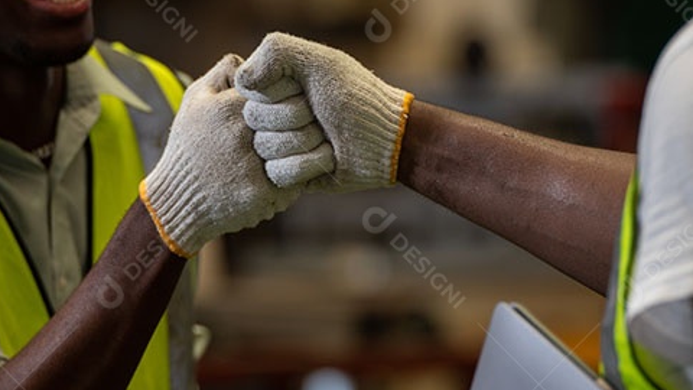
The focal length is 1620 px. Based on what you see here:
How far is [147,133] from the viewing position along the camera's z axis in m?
2.72

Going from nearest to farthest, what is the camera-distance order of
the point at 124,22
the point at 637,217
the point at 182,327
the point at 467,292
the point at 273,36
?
the point at 637,217 < the point at 273,36 < the point at 182,327 < the point at 467,292 < the point at 124,22

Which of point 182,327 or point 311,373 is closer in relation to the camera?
point 182,327

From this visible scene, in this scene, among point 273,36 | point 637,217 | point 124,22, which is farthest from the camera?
point 124,22

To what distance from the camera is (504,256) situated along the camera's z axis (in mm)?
7918

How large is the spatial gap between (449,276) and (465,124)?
5.28m

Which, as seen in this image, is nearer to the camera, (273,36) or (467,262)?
(273,36)

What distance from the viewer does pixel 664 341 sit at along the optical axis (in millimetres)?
1574

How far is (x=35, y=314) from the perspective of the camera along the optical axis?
8.17ft

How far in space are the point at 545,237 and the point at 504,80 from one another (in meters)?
5.64

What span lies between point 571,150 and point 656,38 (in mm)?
8116

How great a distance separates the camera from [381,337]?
561 cm

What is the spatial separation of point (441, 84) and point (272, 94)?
5542 mm

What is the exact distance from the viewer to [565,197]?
91.9 inches

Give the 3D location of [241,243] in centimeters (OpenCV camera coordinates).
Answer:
(-48, 22, 743)

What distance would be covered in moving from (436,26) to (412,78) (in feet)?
1.00

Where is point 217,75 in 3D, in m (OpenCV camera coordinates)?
(-0.19, -0.17, 2.34)

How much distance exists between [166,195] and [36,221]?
42 cm

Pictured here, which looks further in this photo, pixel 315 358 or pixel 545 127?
pixel 545 127

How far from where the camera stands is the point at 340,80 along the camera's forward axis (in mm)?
2297

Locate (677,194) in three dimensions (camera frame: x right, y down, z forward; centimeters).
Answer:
(30, 0, 150)

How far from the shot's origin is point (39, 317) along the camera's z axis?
2.49 meters

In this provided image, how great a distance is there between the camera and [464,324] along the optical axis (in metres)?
6.90
